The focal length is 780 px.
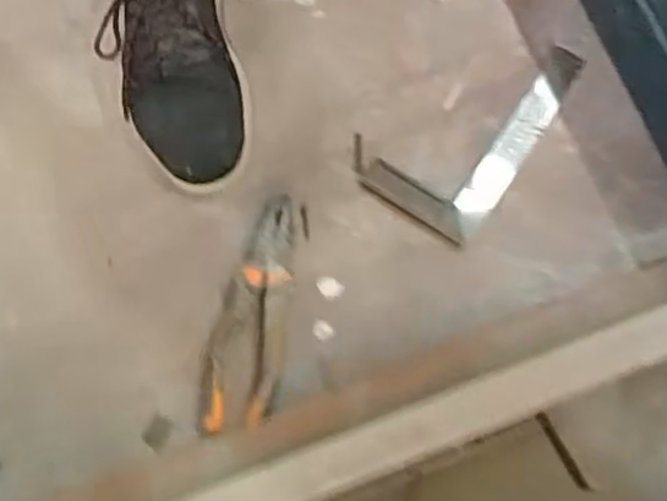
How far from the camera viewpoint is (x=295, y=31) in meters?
0.71

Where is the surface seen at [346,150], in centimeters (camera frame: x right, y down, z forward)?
(1.2, -8.7, 68.0)

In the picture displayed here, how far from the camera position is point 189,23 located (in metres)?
0.62

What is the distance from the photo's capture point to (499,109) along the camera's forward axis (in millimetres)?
683

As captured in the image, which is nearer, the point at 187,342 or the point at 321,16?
the point at 187,342

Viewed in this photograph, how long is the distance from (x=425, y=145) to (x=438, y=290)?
13.0cm

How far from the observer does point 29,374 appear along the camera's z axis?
62.8 cm

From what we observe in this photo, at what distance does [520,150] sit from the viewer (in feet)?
2.21

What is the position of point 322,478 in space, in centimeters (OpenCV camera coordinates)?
(-0.8, 17.0, 58.5)

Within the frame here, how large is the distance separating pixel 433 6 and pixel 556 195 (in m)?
0.20

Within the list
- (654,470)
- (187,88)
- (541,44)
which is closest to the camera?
(187,88)

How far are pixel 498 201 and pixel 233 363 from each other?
0.844ft

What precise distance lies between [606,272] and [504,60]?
0.670 ft

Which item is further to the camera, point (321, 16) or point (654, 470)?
point (654, 470)

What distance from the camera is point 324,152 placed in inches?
26.76

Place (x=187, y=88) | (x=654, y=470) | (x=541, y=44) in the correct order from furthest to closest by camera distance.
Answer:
1. (x=654, y=470)
2. (x=541, y=44)
3. (x=187, y=88)

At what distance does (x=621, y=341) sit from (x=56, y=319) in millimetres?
451

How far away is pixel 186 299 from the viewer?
25.52 inches

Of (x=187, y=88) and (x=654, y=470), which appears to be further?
(x=654, y=470)

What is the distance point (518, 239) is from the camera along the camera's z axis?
650 millimetres

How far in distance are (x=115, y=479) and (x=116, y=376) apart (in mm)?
80

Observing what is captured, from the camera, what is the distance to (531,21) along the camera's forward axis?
2.306 feet

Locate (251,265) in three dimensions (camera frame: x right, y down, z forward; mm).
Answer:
(-66, 12, 628)
